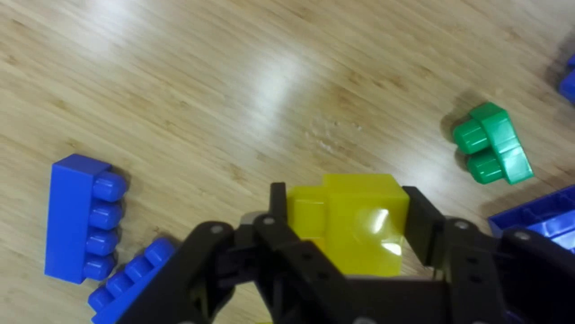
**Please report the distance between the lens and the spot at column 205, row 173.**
~0.320 m

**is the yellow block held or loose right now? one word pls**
Held

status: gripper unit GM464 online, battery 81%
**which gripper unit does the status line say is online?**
The gripper unit online is GM464.

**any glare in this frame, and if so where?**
Yes, on the tabletop and the yellow block.

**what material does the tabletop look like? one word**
Wood

